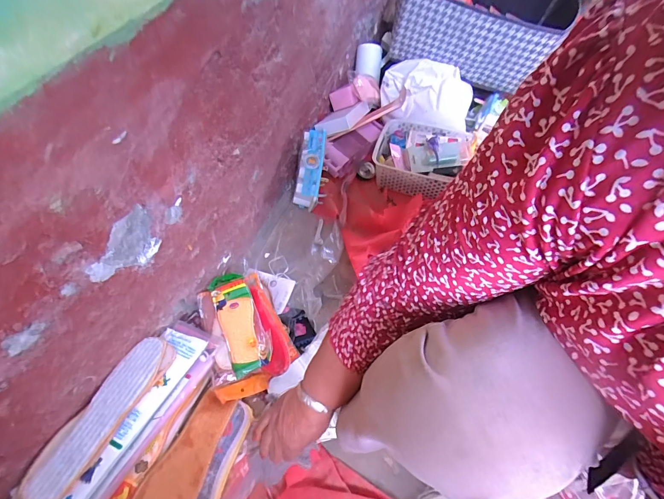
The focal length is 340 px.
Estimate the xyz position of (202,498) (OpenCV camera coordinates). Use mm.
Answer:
(-194, 371, 502)

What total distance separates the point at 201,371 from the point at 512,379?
1.685ft

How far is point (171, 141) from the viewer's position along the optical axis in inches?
19.20

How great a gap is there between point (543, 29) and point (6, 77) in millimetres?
1015

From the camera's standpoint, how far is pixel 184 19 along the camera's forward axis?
44.7 cm

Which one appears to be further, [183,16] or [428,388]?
[183,16]

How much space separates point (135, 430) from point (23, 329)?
8.19 inches

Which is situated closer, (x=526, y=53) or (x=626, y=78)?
(x=626, y=78)

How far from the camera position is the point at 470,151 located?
2.897 feet

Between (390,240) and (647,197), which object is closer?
(647,197)

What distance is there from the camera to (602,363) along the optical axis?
184mm

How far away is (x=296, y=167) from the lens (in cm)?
91.3

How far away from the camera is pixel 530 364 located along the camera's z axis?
198mm

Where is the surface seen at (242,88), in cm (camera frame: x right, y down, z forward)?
(-16.0, -28.6, 60.0)

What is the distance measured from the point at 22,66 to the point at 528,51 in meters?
1.005

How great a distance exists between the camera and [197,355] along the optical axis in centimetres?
56.6

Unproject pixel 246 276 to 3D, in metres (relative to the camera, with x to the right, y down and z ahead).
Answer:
(-0.187, 0.058, 0.734)

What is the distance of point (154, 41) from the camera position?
1.351 ft

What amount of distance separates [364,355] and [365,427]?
8.3 centimetres

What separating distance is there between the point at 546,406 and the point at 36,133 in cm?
46.9

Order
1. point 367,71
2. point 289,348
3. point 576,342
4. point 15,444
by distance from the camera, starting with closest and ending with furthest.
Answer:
point 576,342
point 15,444
point 289,348
point 367,71

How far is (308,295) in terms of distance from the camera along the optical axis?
742mm

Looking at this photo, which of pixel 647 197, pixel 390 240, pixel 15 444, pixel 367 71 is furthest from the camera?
pixel 367 71
